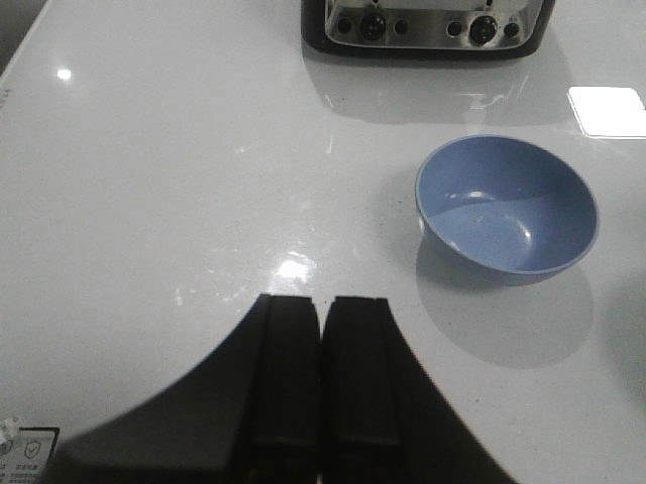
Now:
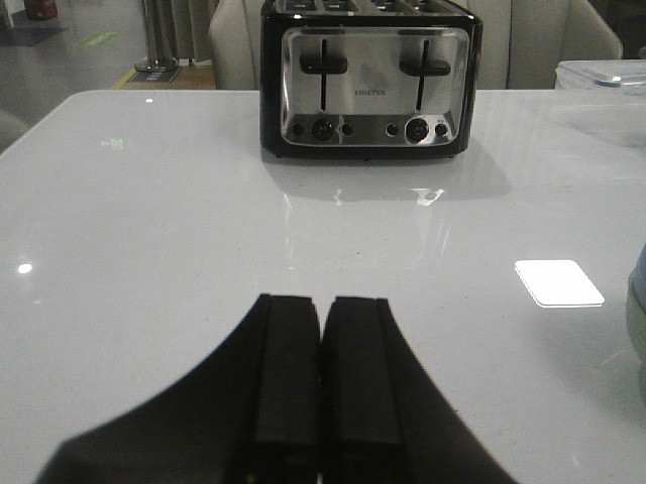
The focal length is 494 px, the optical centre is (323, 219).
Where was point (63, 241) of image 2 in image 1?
[105, 169]
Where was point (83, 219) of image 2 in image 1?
[121, 139]
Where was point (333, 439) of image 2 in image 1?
on the gripper
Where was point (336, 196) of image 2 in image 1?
[383, 114]
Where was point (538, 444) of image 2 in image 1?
[550, 438]
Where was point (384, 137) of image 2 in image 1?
[443, 38]
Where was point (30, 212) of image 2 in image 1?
[68, 126]
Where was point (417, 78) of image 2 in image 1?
out of view
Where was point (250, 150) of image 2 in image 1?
[289, 40]
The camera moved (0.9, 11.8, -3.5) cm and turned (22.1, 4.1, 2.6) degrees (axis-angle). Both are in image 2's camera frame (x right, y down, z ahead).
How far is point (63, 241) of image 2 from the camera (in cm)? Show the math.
Match in image 1: (105, 169)
Lens distortion: small
Without the rotation = (105, 169) rotated by (-22.1, -4.1, -2.6) degrees = (53, 377)
Parallax in y = 377 - 241 = 136 px
Pixels from centre = 377 - 219 = 158 px
Depth = (focal length * move down - pixels from centre * move ahead) / parallax = (494 * 11.8 - 158 * (-3.5)) / 136 = (5829.2 - (-553)) / 136 = 6382.2 / 136 = 46.9 cm
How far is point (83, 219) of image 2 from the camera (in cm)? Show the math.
Match in image 1: (121, 139)
Lens distortion: small
Without the rotation = (121, 139) rotated by (-22.1, -4.1, -2.6) degrees = (75, 343)
Parallax in y = 343 - 219 = 124 px
Pixels from centre = 343 - 219 = 124 px
Depth = (focal length * move down - pixels from centre * move ahead) / parallax = (494 * 11.8 - 124 * (-3.5)) / 124 = (5829.2 - (-434)) / 124 = 6263.2 / 124 = 50.5 cm
